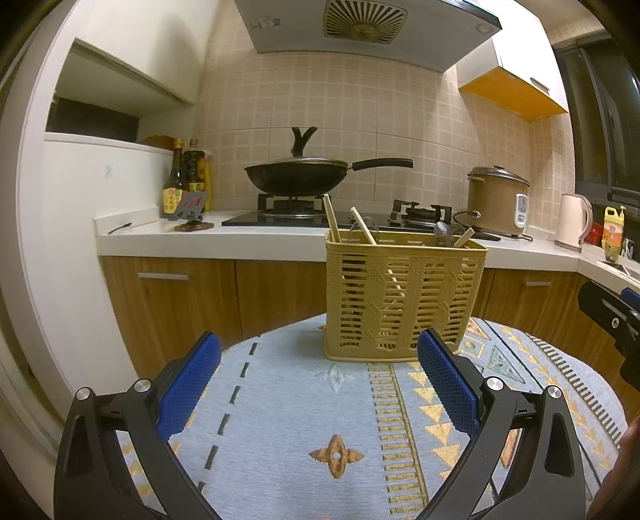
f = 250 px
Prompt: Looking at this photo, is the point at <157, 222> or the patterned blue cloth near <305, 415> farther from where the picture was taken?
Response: the point at <157, 222>

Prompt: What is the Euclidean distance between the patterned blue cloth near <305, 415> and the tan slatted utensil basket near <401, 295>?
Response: 0.156 metres

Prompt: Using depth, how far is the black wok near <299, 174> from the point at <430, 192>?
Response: 0.676 metres

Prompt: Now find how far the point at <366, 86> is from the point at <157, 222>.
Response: 0.976 metres

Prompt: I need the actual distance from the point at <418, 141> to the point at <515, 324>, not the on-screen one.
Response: 0.828 metres

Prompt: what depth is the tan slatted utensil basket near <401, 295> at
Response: 0.248 metres

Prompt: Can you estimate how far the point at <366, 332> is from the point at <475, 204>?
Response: 0.800 metres

